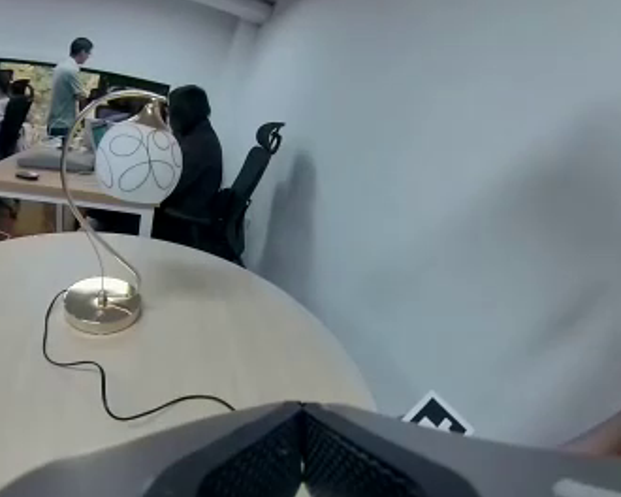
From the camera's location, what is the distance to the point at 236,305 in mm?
645

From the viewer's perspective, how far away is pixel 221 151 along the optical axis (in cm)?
142.7

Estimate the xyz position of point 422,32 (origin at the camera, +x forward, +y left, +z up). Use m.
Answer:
(0.928, -0.434, 0.828)

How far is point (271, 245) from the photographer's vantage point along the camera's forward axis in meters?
1.727

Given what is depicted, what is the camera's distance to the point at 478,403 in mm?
610

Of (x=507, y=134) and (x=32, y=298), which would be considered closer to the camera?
(x=32, y=298)

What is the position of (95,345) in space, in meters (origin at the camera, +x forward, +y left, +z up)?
(0.384, 0.360, -0.159)

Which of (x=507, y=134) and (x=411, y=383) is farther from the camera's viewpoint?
(x=411, y=383)

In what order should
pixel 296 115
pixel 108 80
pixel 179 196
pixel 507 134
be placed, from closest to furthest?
1. pixel 507 134
2. pixel 179 196
3. pixel 296 115
4. pixel 108 80

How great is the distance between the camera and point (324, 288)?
1226mm

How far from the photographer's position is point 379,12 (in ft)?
3.781

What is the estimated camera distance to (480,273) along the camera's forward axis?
68.5 centimetres

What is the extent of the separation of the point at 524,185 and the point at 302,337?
65.6 cm

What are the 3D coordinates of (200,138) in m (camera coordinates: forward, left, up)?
(1.287, 0.528, 0.544)

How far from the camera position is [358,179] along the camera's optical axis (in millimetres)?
1146

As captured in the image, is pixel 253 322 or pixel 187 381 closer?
pixel 187 381

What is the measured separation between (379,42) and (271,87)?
4.031 ft

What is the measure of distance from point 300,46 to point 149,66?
7.437 ft

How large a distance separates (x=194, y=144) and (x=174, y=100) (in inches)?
9.25

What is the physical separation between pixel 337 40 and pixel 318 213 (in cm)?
101.5

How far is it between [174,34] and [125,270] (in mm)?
3660

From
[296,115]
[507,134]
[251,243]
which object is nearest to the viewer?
[507,134]

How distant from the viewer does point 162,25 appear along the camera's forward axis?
8.878 feet
